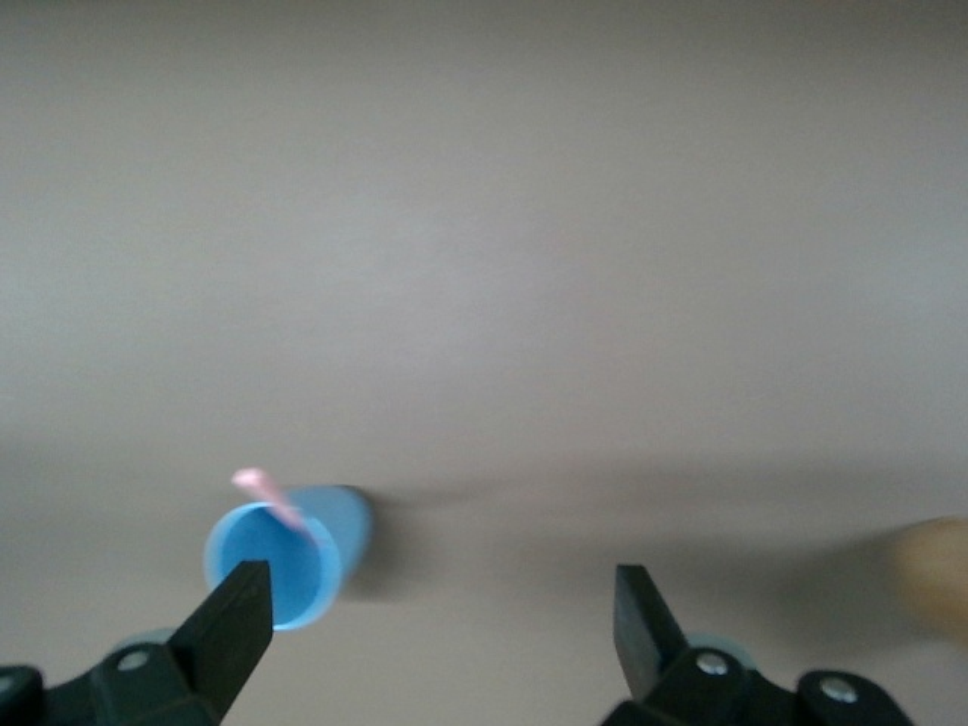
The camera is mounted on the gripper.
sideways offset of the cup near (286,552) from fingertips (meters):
0.123 to the left
